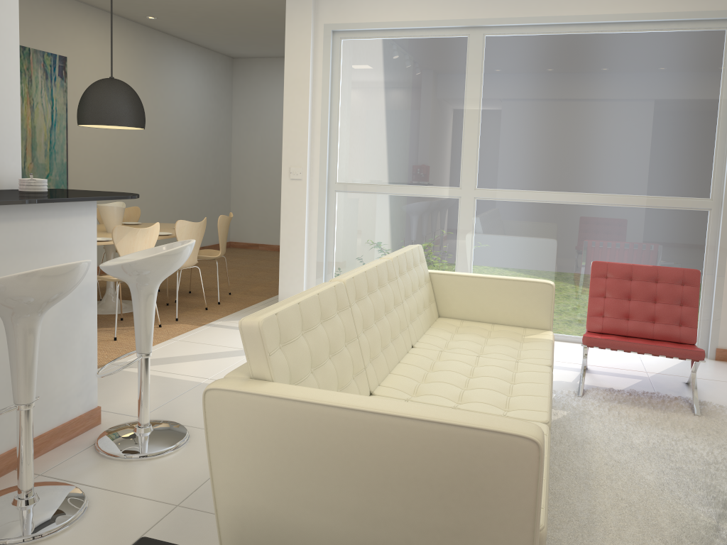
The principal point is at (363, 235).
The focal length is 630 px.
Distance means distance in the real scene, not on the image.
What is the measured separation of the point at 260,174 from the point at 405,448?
9200 mm

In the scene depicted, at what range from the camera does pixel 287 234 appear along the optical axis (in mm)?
5914

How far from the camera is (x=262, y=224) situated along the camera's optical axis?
1063 cm

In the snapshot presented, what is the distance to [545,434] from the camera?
7.64 feet

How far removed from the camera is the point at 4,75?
3366mm

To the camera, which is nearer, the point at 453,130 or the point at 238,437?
the point at 238,437

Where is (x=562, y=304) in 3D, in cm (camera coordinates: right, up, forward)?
(170, -59, 537)

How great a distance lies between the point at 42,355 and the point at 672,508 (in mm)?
2884

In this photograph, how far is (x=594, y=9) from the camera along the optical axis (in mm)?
5044

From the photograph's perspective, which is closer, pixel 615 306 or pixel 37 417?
pixel 37 417

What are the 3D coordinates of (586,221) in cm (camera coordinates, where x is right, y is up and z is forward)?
(186, 12, 526)

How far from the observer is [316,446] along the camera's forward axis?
1.76 meters

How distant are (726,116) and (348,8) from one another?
3.25m

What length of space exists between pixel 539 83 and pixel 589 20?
61cm

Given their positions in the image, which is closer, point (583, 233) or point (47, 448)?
point (47, 448)

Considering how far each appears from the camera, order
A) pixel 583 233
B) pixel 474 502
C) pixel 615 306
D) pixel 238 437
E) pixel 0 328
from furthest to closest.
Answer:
pixel 583 233 > pixel 615 306 > pixel 0 328 > pixel 238 437 > pixel 474 502

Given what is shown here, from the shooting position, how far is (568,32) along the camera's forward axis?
5.17 metres

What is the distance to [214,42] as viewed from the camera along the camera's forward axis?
932 cm

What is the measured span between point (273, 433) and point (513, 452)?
2.19 ft

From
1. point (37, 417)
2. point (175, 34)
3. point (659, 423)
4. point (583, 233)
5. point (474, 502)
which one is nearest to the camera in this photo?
point (474, 502)

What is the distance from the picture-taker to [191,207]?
31.6 ft

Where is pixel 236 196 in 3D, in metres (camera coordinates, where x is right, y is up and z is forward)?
(-2.18, 0.66, 10.73)

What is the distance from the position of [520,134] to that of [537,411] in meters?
3.28
